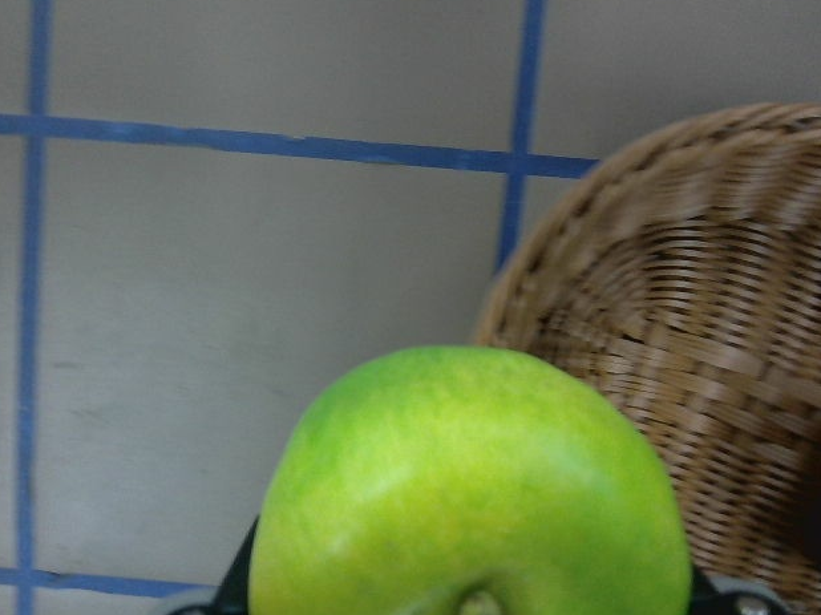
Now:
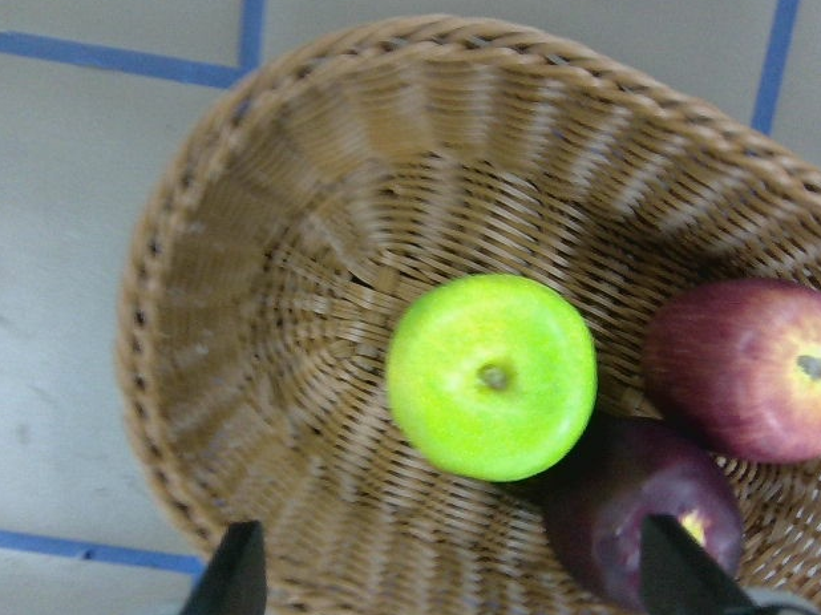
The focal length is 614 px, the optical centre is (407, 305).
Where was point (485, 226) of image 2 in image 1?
[739, 280]
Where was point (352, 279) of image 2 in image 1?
[623, 336]
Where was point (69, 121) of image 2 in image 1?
[357, 211]
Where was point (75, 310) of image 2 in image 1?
hidden
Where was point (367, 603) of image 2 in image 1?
out of view
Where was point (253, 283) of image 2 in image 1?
[529, 345]
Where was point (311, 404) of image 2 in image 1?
hidden
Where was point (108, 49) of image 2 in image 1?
[392, 146]
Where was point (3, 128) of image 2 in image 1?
[298, 220]
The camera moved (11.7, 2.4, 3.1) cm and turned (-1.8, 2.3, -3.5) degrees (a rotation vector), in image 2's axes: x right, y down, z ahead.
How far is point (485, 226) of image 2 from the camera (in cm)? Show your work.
Same point in image 1: (739, 280)
Lens distortion: small
Corrected for the turn = (739, 280) rotated by (1.8, -2.3, 3.5) degrees = (710, 281)
Shift in x = 710 - 485 = 225 px
Pixels from centre = 710 - 407 = 303 px
Depth = (focal length * move right - pixels from centre * move ahead) / shift = (614 * 11.7 - 303 * 3.1) / 225 = (7183.8 - 939.3) / 225 = 6244.5 / 225 = 27.8 cm
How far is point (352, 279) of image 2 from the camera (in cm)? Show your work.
Same point in image 1: (623, 336)
Lens distortion: small
Corrected for the turn = (623, 336) rotated by (1.8, -2.3, 3.5) degrees = (594, 329)
Shift in x = 594 - 352 = 242 px
Pixels from centre = 594 - 407 = 187 px
Depth = (focal length * move right - pixels from centre * move ahead) / shift = (614 * 11.7 - 187 * 3.1) / 242 = (7183.8 - 579.7) / 242 = 6604.1 / 242 = 27.3 cm
